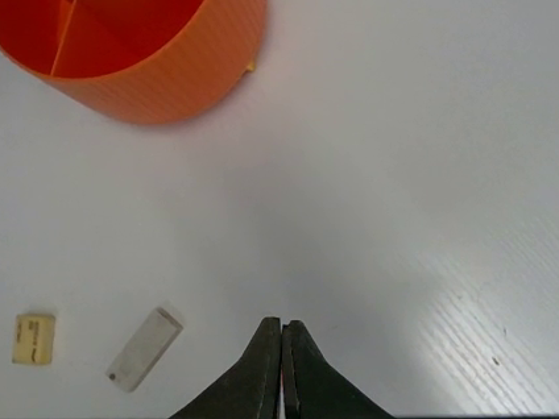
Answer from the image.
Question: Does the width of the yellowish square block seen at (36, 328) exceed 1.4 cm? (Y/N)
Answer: Y.

